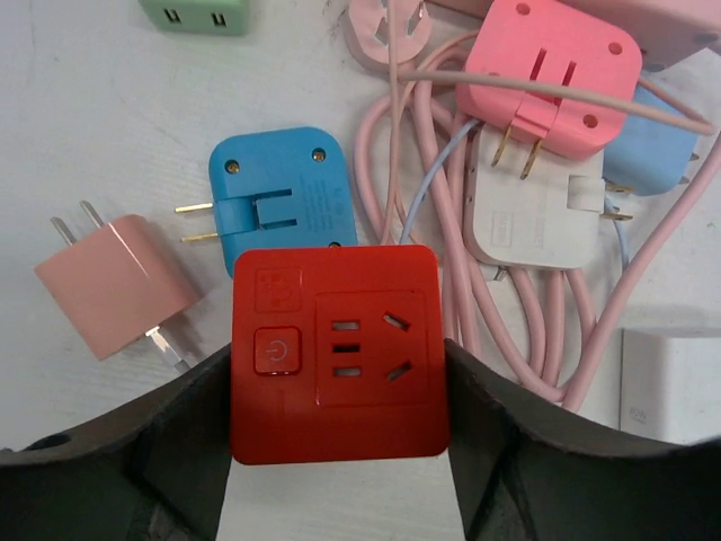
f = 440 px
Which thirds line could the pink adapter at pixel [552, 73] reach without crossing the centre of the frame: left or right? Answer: Right.
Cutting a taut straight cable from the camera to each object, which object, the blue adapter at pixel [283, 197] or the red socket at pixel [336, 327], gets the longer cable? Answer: The blue adapter.
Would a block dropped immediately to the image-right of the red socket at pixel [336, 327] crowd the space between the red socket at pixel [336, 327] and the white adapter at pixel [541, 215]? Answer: Yes.
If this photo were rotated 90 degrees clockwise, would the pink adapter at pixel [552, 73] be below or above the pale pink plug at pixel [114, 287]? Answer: Below.
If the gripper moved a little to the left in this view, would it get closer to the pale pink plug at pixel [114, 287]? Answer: Yes.
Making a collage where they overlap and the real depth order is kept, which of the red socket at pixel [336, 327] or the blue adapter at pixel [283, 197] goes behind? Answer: The blue adapter.
